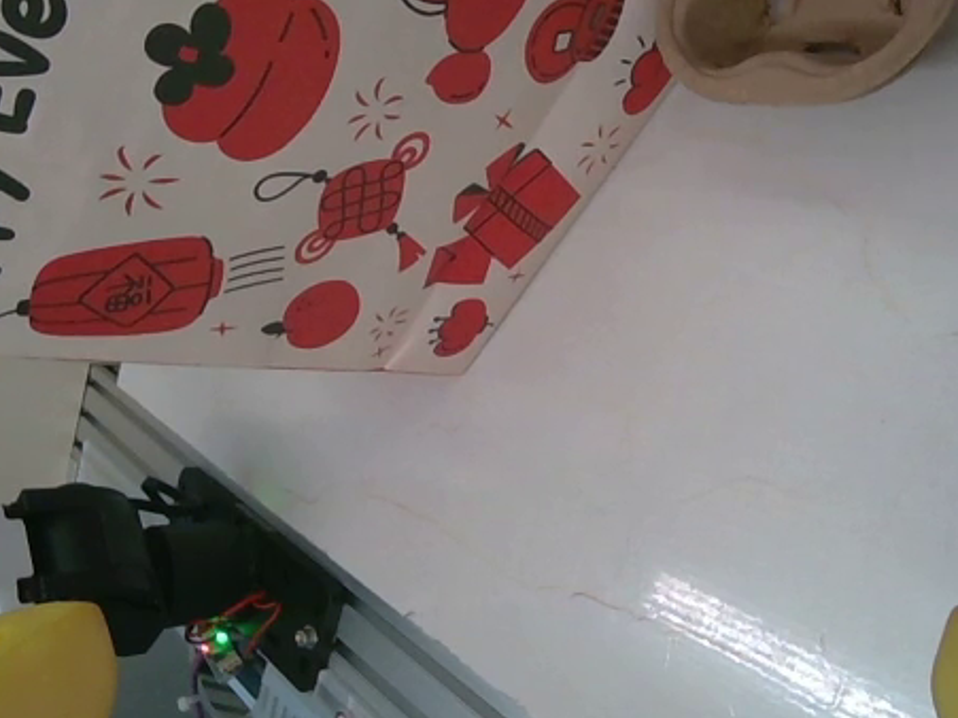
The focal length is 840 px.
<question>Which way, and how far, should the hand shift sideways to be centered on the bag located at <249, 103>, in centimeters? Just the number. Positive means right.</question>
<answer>-8.2</answer>
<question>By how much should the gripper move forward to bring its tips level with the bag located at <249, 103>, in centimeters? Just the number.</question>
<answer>18.6</answer>
